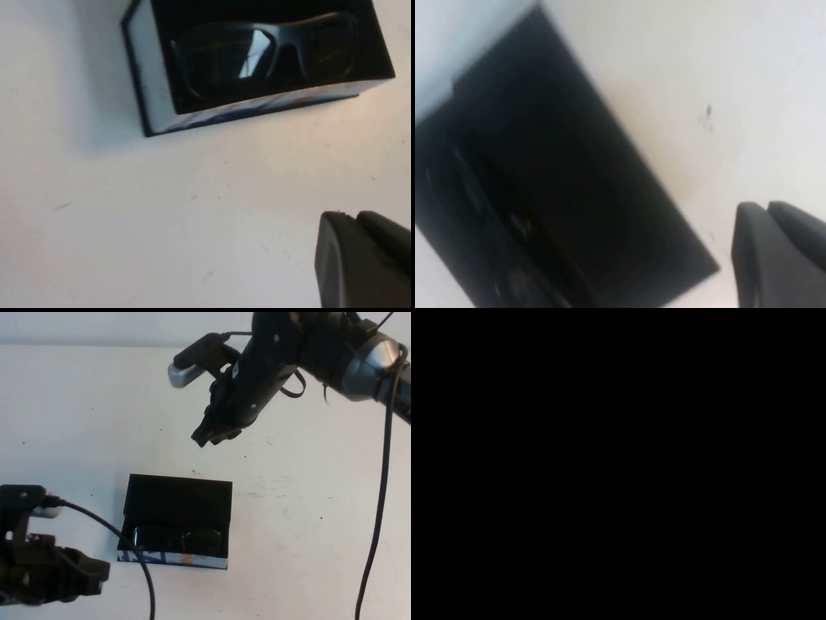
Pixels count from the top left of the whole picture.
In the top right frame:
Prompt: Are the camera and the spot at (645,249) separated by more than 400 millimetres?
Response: No

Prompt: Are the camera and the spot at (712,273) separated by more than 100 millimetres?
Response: Yes

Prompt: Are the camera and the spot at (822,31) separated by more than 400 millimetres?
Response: No

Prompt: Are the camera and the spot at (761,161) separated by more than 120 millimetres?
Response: Yes

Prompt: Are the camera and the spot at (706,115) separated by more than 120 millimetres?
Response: Yes

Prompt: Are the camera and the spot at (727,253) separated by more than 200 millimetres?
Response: Yes

